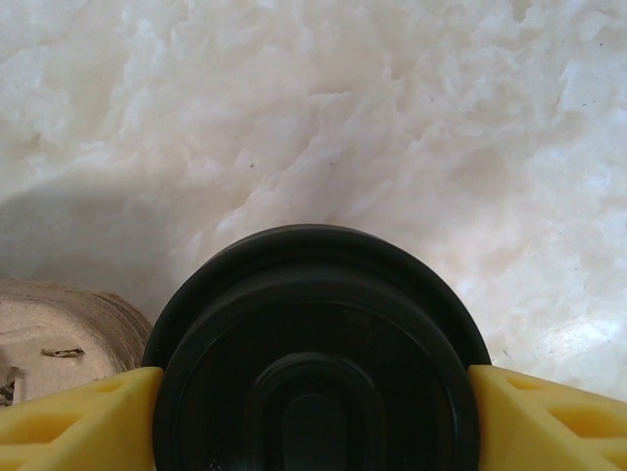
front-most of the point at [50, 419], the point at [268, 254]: the point at [50, 419]
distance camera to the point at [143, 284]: 20.7cm
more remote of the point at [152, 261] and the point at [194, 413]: the point at [152, 261]
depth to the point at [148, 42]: 20.5cm
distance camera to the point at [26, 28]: 20.7cm
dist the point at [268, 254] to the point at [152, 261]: 13.0cm
